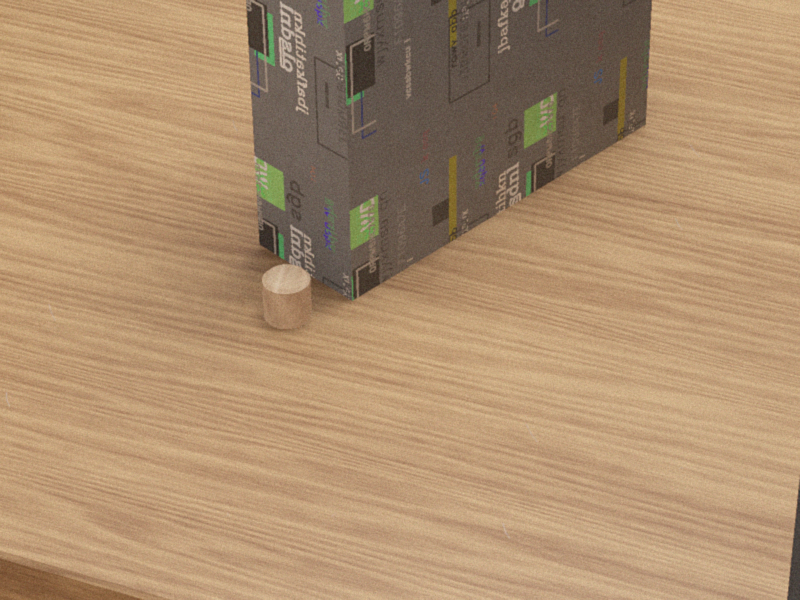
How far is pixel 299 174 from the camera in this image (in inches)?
45.06

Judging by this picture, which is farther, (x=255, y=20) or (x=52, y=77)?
(x=52, y=77)

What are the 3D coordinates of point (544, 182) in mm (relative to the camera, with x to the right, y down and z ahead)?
(67, -54, 1226)

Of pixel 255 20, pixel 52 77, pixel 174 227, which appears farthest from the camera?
pixel 52 77

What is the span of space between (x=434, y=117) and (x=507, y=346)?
0.341 feet

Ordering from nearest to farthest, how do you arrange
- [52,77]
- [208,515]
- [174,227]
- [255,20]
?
[208,515] < [255,20] < [174,227] < [52,77]

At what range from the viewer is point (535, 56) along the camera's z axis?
3.865ft

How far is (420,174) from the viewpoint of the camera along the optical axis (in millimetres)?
1154

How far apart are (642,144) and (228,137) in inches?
7.75

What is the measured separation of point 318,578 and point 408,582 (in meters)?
0.04

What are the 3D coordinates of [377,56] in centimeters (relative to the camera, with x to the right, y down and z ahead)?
(-0.9, -10.1, 109.8)

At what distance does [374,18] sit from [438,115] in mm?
74

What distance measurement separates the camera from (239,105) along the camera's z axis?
128.6cm

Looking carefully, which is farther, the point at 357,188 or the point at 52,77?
the point at 52,77

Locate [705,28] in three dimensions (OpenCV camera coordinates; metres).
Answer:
(0.154, -0.137, 1.337)

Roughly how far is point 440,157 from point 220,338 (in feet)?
0.41

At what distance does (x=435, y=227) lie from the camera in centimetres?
117.9

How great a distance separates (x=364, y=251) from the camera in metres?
1.15

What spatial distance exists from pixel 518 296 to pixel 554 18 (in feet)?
0.41

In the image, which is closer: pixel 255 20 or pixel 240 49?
pixel 255 20

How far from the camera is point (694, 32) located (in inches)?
52.54

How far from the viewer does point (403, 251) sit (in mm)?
1170

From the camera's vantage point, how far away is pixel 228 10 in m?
1.36
